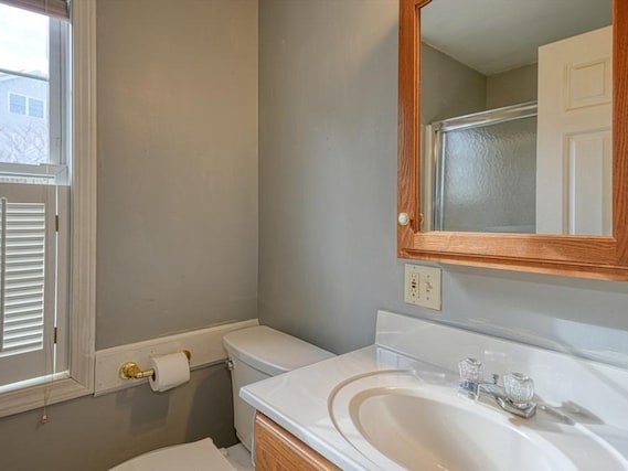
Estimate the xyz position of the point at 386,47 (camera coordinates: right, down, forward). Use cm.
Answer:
(22, -57, 112)

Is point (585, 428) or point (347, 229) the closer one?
point (585, 428)

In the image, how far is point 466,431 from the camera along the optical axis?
755 mm

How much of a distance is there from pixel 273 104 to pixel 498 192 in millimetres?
1057

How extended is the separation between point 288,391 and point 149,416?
2.83 ft

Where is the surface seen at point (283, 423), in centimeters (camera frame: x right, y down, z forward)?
(-6, 37, 73)

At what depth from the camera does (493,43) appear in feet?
2.75

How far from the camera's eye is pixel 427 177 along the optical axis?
934 mm

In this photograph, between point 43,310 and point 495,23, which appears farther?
point 43,310

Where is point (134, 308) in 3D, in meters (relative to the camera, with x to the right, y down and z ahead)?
(-0.65, 0.26, 1.36)

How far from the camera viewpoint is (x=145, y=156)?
1367 mm

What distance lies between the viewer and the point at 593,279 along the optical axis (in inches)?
26.4

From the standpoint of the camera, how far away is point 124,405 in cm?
134

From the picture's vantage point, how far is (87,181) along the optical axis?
1.25 metres

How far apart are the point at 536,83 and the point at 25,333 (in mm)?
1547

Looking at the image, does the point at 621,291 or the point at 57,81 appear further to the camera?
the point at 57,81

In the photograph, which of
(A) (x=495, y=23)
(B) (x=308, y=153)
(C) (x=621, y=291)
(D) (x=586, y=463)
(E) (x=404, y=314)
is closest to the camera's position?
(D) (x=586, y=463)

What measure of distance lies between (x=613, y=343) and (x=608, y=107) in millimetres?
445

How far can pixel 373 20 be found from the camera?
115cm

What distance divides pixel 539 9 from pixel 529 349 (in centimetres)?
72

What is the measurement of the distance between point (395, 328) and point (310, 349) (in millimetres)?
355

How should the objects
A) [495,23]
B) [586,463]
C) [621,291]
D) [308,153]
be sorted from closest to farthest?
1. [586,463]
2. [621,291]
3. [495,23]
4. [308,153]

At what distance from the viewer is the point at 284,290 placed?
5.02 ft
